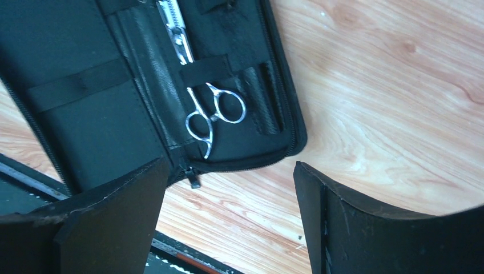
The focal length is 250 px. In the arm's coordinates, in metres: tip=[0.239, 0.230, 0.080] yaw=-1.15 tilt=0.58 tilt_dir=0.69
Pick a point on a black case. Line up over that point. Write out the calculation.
Black case: at (96, 79)
Going straight down, the gripper lands at: (245, 135)
Error right in the picture ≈ -0.118 m
Error up in the picture ≈ 0.046 m
Picture right, in the arm's axes = (cos(yaw), sin(yaw)) = (cos(-1.15), sin(-1.15)) = (0.408, -0.913)
Picture up, in the arm's axes = (-sin(yaw), cos(yaw)) = (0.913, 0.408)
Move = error right × picture right + error up × picture up = -0.118 × (0.408, -0.913) + 0.046 × (0.913, 0.408) = (-0.006, 0.127) m
Goal = tip + move = (0.239, 0.230) + (-0.006, 0.127) = (0.233, 0.357) m
Distance to move = √((-0.006)² + 0.127²) = 0.127 m
Lined up before the move (within 0.02 m)? 0.127 ≥ 0.02, so no
